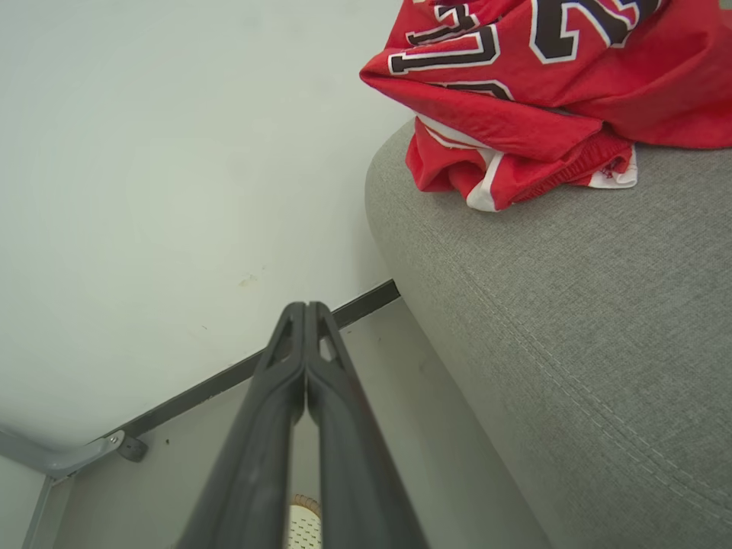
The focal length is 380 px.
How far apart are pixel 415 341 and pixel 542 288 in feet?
1.417

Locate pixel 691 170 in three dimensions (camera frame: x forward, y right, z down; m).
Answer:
(0.207, 0.170, -0.055)

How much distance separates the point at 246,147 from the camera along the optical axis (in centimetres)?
48.2

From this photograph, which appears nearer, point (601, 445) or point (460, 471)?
point (601, 445)

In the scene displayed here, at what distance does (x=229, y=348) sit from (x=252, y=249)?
225mm

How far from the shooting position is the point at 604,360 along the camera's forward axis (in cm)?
18.6

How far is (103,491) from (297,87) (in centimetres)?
85.7

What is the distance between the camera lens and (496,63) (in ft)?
0.621

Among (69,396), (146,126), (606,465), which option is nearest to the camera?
(606,465)

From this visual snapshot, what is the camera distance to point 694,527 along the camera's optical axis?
0.142m

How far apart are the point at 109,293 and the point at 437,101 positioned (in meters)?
0.585

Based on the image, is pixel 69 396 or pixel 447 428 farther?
pixel 69 396

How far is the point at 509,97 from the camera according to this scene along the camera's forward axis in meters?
0.199

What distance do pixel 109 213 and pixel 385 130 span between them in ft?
1.332

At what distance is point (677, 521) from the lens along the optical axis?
0.481 feet

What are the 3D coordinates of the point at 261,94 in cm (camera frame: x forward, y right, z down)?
(45.0, -13.0, -22.4)

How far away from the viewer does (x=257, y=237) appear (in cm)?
56.1

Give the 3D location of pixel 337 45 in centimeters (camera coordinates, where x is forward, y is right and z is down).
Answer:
(44.1, -3.4, -27.5)

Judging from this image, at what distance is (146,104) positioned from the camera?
1.386 feet

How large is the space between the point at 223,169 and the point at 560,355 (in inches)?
17.81

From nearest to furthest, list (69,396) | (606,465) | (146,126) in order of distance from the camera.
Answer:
(606,465)
(146,126)
(69,396)

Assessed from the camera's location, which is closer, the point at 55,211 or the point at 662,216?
the point at 662,216

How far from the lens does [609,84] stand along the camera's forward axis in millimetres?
188
